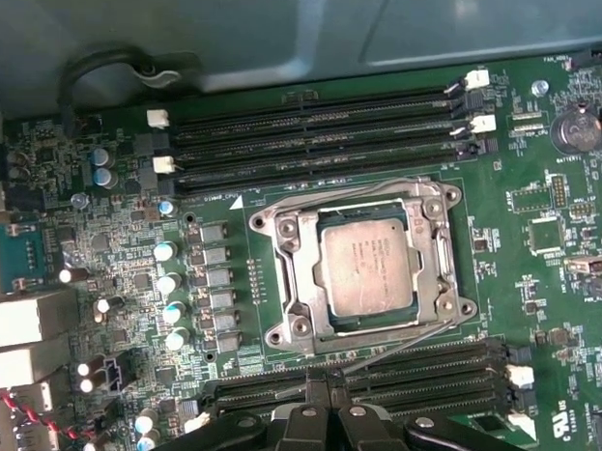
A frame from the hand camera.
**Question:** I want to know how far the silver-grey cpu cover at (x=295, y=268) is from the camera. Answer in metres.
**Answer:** 0.18 m.

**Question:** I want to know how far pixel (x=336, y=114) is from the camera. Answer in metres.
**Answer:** 0.18 m.

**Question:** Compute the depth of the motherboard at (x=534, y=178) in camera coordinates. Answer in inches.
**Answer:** 7 in.

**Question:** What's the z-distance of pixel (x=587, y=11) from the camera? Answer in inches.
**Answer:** 6 in.

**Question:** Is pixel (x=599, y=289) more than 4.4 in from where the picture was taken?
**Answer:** Yes.

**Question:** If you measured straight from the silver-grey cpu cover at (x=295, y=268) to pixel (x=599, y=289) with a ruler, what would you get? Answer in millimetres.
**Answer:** 147 mm.

